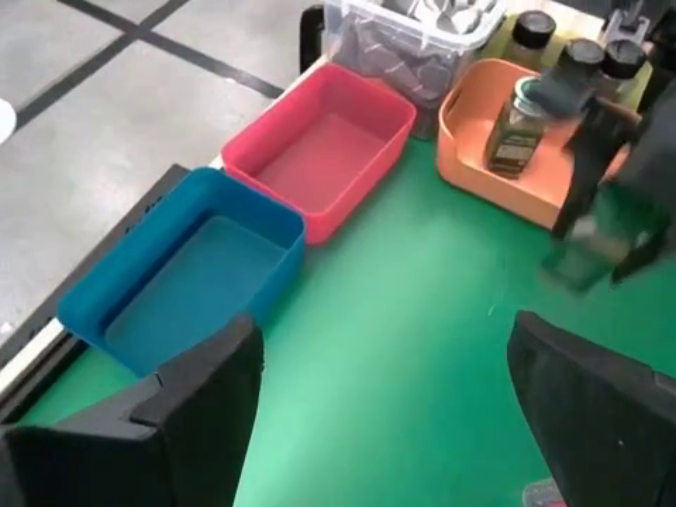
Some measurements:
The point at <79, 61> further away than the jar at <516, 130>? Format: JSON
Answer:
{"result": true}
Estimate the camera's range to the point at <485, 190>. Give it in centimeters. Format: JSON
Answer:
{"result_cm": 49.5}
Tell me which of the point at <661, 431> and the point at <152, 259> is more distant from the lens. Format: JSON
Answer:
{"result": "point at <152, 259>"}
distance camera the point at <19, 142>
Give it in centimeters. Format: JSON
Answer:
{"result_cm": 170.5}
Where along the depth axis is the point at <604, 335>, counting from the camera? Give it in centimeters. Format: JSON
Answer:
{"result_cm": 43.8}
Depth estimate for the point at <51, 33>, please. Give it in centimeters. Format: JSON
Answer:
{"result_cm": 204.2}
